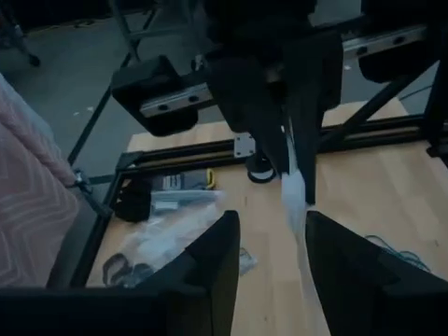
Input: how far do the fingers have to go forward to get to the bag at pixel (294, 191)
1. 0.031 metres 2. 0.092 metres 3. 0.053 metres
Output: 1
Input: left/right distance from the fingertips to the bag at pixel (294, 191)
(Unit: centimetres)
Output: right: 1.0 centimetres
